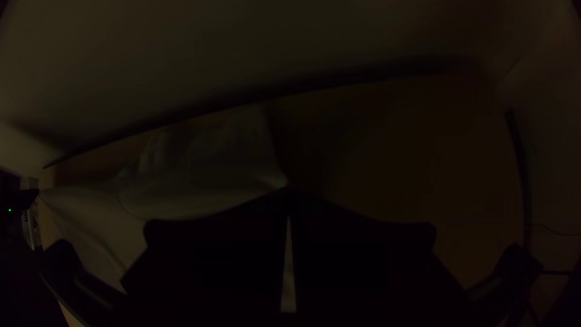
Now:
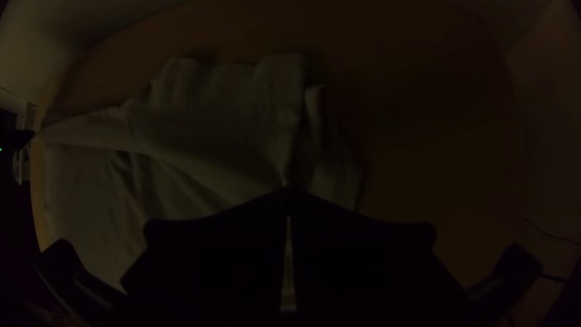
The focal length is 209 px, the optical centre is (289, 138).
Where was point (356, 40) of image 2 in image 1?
[330, 189]
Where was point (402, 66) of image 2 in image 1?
[384, 211]
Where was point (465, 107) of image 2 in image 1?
[455, 227]
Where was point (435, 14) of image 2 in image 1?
[430, 104]
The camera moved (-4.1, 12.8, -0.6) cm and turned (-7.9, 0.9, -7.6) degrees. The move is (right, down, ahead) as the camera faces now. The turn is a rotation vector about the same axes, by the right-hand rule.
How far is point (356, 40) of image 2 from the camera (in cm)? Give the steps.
In image 1: (330, 189)
Lens distortion: too large to triangulate
Depth by eye ≈ 19.3 cm
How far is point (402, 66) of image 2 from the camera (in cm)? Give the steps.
In image 1: (384, 211)
Lens distortion: too large to triangulate
Depth by eye ≈ 18.4 cm
